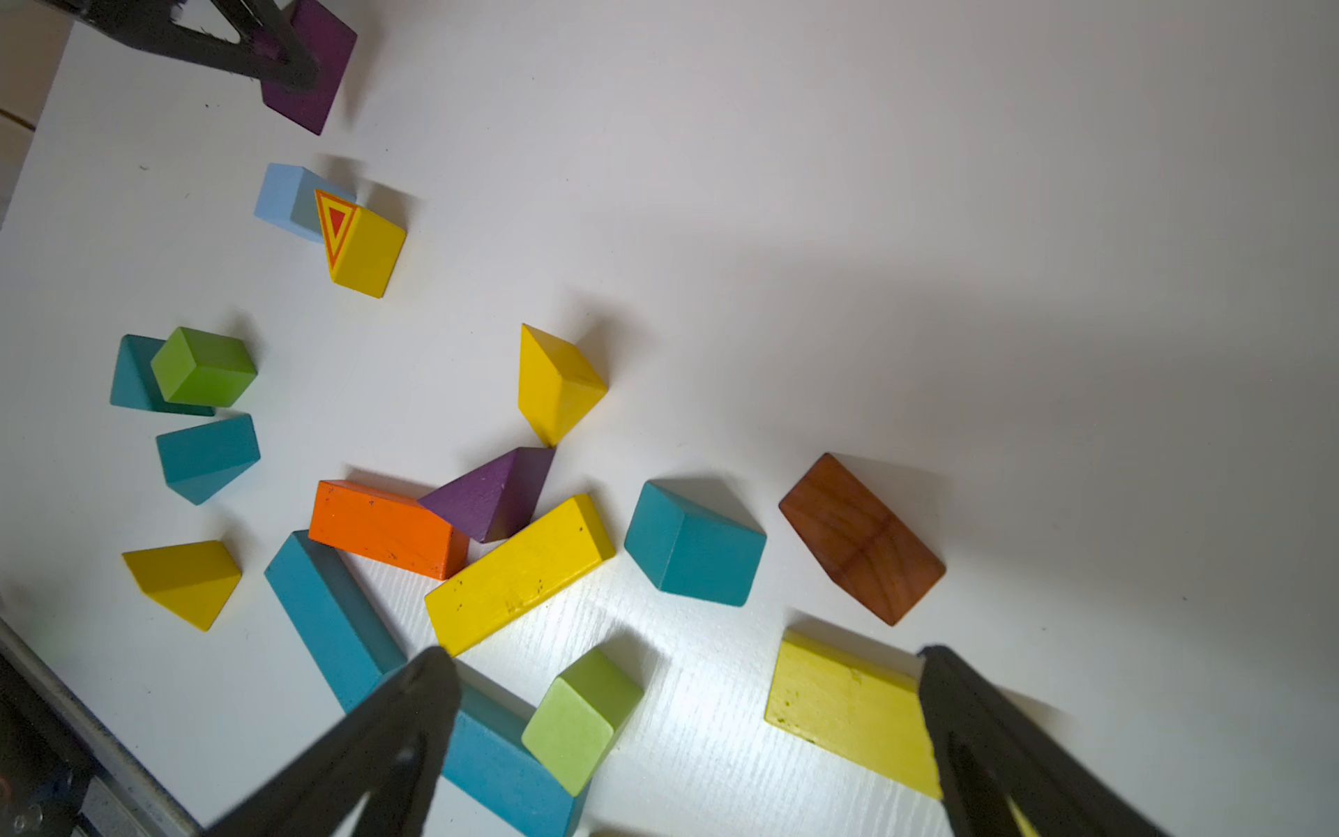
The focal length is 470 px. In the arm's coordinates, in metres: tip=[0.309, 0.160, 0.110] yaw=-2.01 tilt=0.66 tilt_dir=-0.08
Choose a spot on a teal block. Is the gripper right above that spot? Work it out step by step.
Teal block: at (690, 547)
Spot straight below the gripper: (743, 583)
Offset right in the image ≈ -0.018 m
Offset up in the image ≈ 0.015 m
Image right, in the arm's axes = (cos(yaw), sin(yaw)) = (cos(-2.01), sin(-2.01)) = (-0.425, -0.905)
Image up, in the arm's axes = (-sin(yaw), cos(yaw)) = (0.905, -0.425)
Move = offset right * image right + offset up * image up = -0.018 * (-0.425, -0.905) + 0.015 * (0.905, -0.425) = (0.021, 0.010) m
Goal = tip + move = (0.309, 0.160) + (0.021, 0.010) = (0.330, 0.170) m
Distance to move = sqrt(0.021^2 + 0.010^2) = 0.023 m
Lined up (within 0.02 m)? 0.023 >= 0.02, so no
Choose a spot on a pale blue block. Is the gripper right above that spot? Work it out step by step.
Pale blue block: at (286, 204)
Spot straight below the gripper: (743, 583)
Offset right in the image ≈ -0.245 m
Offset up in the image ≈ 0.176 m
Image right, in the arm's axes = (cos(yaw), sin(yaw)) = (cos(-2.01), sin(-2.01)) = (-0.425, -0.905)
Image up, in the arm's axes = (-sin(yaw), cos(yaw)) = (0.905, -0.425)
Move = offset right * image right + offset up * image up = -0.245 * (-0.425, -0.905) + 0.176 * (0.905, -0.425) = (0.263, 0.147) m
Goal = tip + move = (0.309, 0.160) + (0.263, 0.147) = (0.572, 0.307) m
Distance to move = sqrt(0.263^2 + 0.147^2) = 0.301 m
Lined up (within 0.02 m)? 0.301 >= 0.02, so no
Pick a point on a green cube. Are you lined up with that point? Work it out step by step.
Green cube: at (202, 364)
Spot straight below the gripper: (743, 583)
Offset right in the image ≈ -0.298 m
Offset up in the image ≈ 0.095 m
Image right, in the arm's axes = (cos(yaw), sin(yaw)) = (cos(-2.01), sin(-2.01)) = (-0.425, -0.905)
Image up, in the arm's axes = (-sin(yaw), cos(yaw)) = (0.905, -0.425)
Move = offset right * image right + offset up * image up = -0.298 * (-0.425, -0.905) + 0.095 * (0.905, -0.425) = (0.213, 0.229) m
Goal = tip + move = (0.309, 0.160) + (0.213, 0.229) = (0.522, 0.389) m
Distance to move = sqrt(0.213^2 + 0.229^2) = 0.313 m
Lined up (within 0.02 m)? 0.313 >= 0.02, so no
